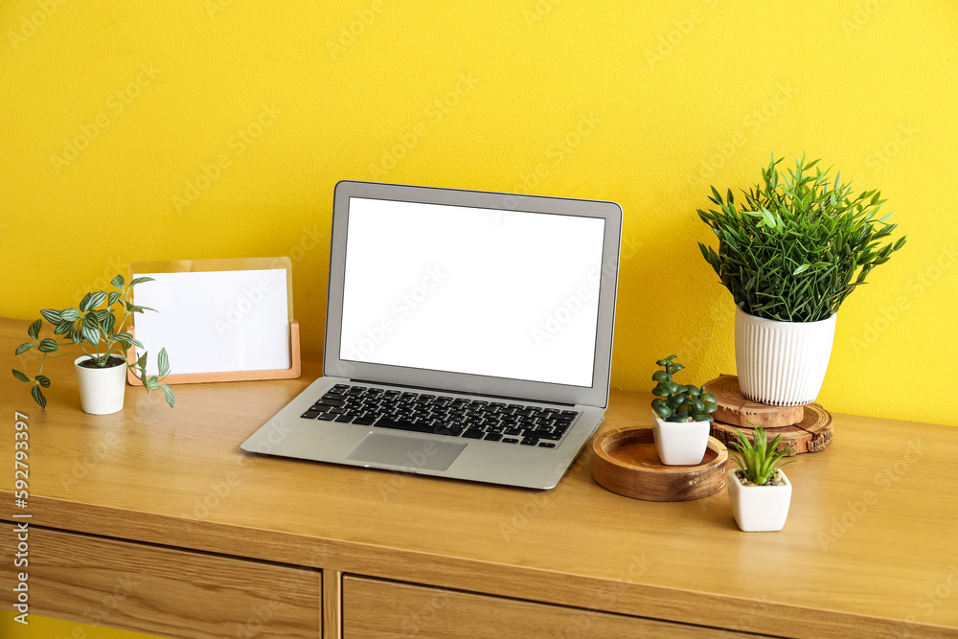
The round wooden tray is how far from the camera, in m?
Approximately 1.33 m.
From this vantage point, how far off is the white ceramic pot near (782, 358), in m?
Approximately 1.45 m.
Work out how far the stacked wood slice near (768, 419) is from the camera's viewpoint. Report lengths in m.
Approximately 1.46 m.
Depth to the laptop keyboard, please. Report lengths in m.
Approximately 1.49 m.
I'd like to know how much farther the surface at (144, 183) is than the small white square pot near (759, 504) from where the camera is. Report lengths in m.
Approximately 0.47 m.
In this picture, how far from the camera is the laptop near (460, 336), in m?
Approximately 1.55 m.
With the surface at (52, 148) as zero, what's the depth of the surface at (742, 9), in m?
Approximately -0.26 m.
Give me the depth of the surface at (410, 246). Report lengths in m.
Approximately 1.56 m.
